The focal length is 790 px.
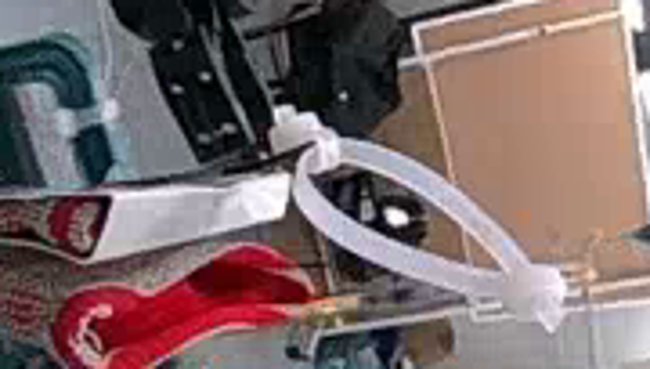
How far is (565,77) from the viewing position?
11.513ft

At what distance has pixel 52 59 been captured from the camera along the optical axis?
0.654 ft

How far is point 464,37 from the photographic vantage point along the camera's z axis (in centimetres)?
350.4

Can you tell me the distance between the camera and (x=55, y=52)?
0.199 m

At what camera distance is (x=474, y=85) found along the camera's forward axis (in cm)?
353.4

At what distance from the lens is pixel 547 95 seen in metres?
3.525

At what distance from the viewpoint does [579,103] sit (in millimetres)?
3526

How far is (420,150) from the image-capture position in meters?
3.598

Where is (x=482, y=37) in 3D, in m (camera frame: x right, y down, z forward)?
(0.687, -0.643, 3.500)

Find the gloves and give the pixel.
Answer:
[189, 309]
